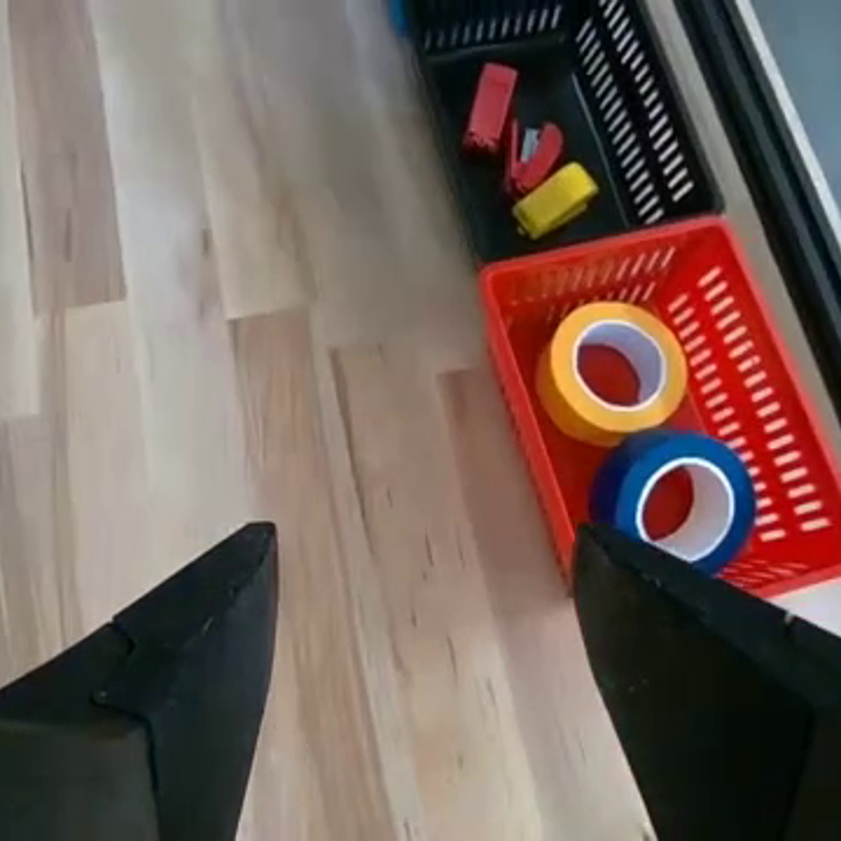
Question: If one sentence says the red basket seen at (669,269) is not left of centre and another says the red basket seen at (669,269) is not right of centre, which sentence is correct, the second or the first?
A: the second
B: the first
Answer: B

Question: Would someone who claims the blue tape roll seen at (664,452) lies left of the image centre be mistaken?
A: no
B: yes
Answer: B

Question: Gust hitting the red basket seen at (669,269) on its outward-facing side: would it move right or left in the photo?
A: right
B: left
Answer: B

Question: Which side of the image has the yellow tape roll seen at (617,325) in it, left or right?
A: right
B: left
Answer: A

